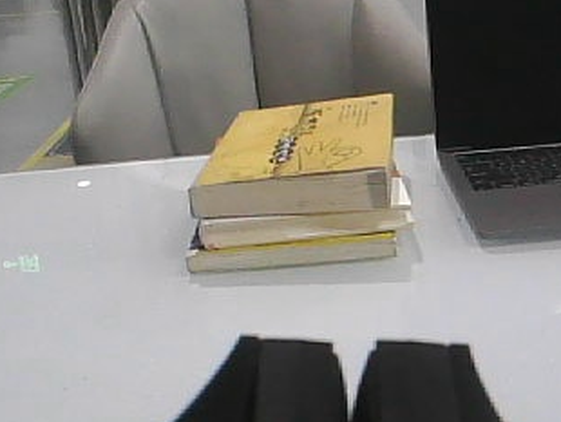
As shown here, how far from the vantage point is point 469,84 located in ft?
2.698

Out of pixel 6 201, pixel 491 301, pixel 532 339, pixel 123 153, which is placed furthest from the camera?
pixel 123 153

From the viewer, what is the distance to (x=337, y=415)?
0.101 metres

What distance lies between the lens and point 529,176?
74.6 cm

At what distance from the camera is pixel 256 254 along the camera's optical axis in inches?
25.57

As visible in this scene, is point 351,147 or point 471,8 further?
point 471,8

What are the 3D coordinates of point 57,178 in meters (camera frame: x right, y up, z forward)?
(-0.222, 0.033, 0.911)

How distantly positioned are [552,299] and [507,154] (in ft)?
0.913

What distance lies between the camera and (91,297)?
2.107 feet

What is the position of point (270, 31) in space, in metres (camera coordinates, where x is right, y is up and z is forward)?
(-0.013, 0.244, 1.213)

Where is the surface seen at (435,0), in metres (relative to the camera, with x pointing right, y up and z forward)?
(0.142, 0.193, 0.806)

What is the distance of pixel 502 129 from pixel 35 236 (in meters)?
0.432

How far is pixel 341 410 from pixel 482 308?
47.3cm

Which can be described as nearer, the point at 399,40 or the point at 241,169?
the point at 241,169

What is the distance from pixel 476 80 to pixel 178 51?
480 mm

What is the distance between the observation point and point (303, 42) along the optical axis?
1.207m

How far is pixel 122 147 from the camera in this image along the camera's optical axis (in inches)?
43.64

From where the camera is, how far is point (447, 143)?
0.834 meters

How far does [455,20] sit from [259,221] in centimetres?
30.1

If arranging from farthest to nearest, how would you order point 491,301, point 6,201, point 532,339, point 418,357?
point 6,201, point 491,301, point 532,339, point 418,357

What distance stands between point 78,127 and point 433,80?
18.20 inches

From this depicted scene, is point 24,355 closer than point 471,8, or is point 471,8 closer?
point 24,355

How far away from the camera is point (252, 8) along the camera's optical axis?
3.989 feet
